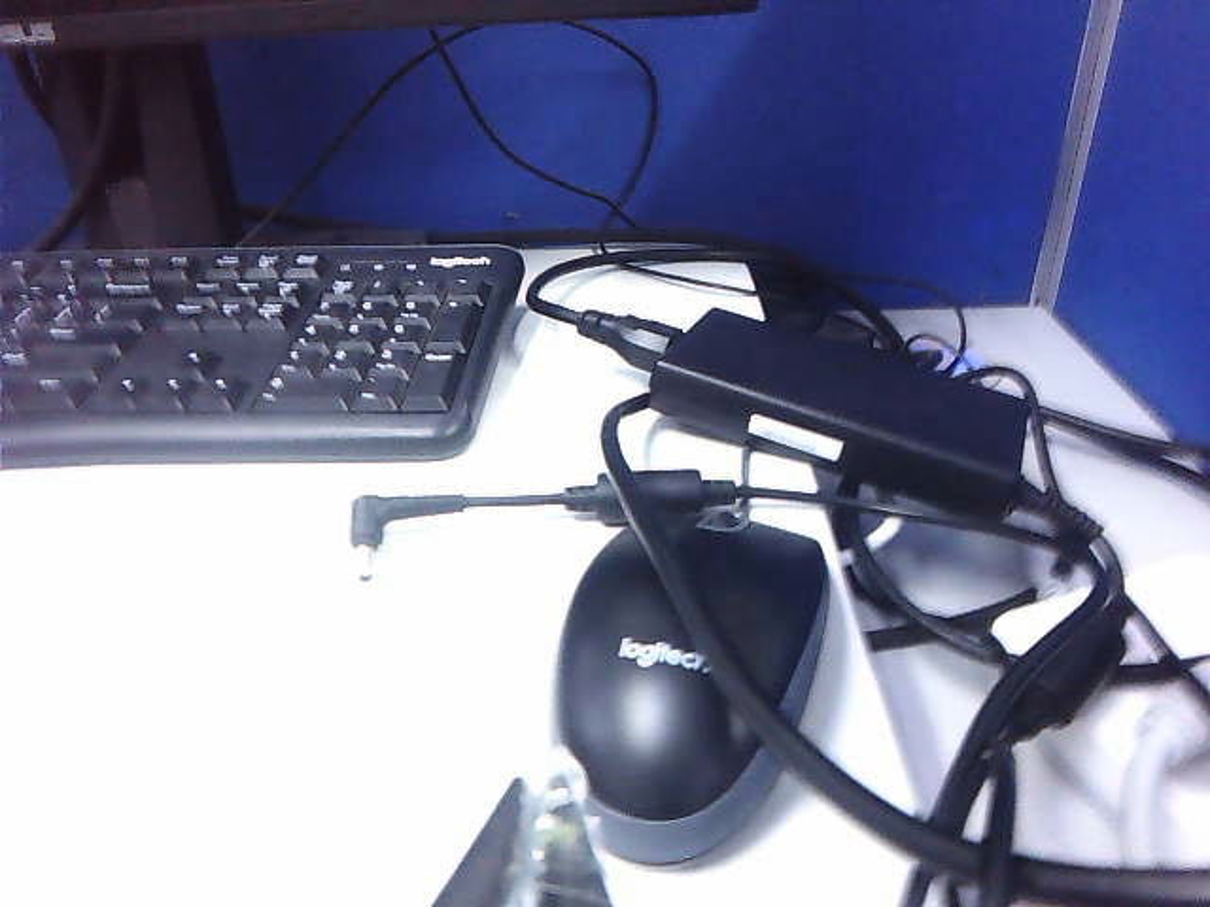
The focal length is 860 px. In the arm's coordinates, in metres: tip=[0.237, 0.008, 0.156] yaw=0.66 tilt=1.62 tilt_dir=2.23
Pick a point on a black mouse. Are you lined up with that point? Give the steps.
Black mouse: at (689, 662)
Spot straight below the gripper: below the image
Gap right in the image ~ 0.019 m
Gap up in the image ~ 0.072 m
Image right, in the arm's axes = (cos(yaw), sin(yaw)) = (cos(0.66), sin(0.66)) = (0.790, 0.613)
Image up, in the arm's axes = (-sin(yaw), cos(yaw)) = (-0.613, 0.790)
Move = gap right * image right + gap up * image up = 0.019 * (0.790, 0.613) + 0.072 * (-0.613, 0.790) = (-0.029, 0.069) m
New position = tip + move = (0.237, 0.008) + (-0.029, 0.069) = (0.208, 0.077) m
Length of the move = sqrt((-0.029)**2 + 0.069**2) = 0.075 m
Lined up (within 0.02 m)? 0.075 >= 0.02, so no
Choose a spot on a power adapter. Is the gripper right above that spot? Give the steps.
Power adapter: at (840, 407)
Spot straight below the gripper: below the image
Gap right in the image ~ 0.079 m
Gap up in the image ~ 0.208 m
Image right, in the arm's axes = (cos(yaw), sin(yaw)) = (cos(0.66), sin(0.66)) = (0.790, 0.613)
Image up, in the arm's axes = (-sin(yaw), cos(yaw)) = (-0.613, 0.790)
Move = gap right * image right + gap up * image up = 0.079 * (0.790, 0.613) + 0.208 * (-0.613, 0.790) = (-0.065, 0.213) m
New position = tip + move = (0.237, 0.008) + (-0.065, 0.213) = (0.172, 0.221) m
Length of the move = sqrt((-0.065)**2 + 0.213**2) = 0.223 m
Lined up (within 0.02 m)? 0.223 >= 0.02, so no
